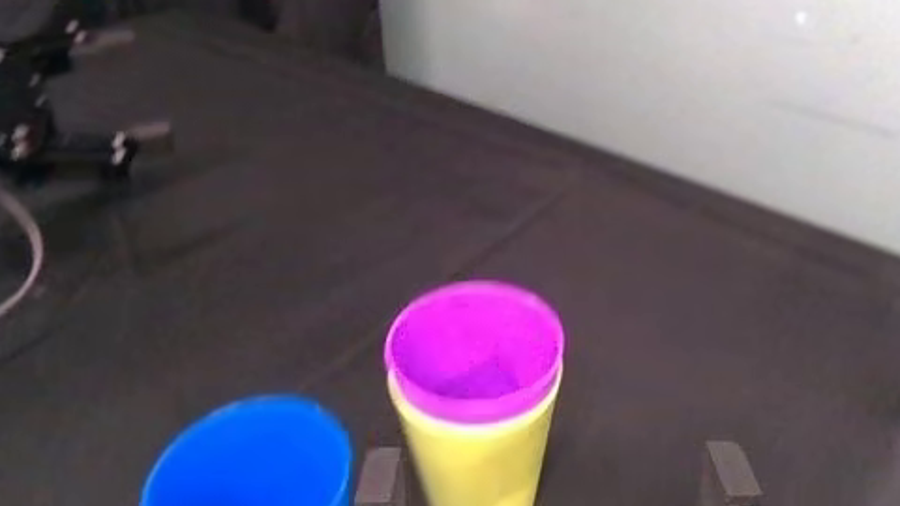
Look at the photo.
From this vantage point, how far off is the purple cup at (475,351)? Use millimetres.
301 millimetres
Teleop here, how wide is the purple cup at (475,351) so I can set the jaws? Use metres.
0.063 metres
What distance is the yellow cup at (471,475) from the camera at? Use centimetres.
26.3 centimetres
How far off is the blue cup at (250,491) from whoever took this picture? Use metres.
0.274 metres
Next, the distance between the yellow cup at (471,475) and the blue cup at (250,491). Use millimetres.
84 millimetres
